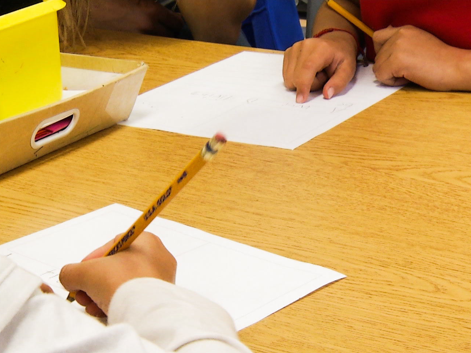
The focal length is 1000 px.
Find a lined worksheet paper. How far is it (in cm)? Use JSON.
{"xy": [192, 252], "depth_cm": 71.9}
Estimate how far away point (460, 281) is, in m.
0.668
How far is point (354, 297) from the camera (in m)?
0.656
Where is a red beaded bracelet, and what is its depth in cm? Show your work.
Pixel: (339, 29)
Endpoints: (322, 30), (360, 44)
Size in the image = sqrt((360 - 322)^2 + (44 - 30)^2) = 40 px
True size: about 5.0 cm
Depth = focal length * true size / size in the image = 1000 * 5.0 / 40 = 125.0 cm
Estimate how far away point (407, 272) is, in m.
0.681
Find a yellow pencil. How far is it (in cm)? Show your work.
Pixel: (167, 196)
Endpoints: (68, 300), (223, 135)
Size in the image = sqrt((223 - 68)^2 + (300 - 135)^2) = 226 px
True size: about 13.8 cm
Depth = focal length * true size / size in the image = 1000 * 13.8 / 226 = 61.1 cm
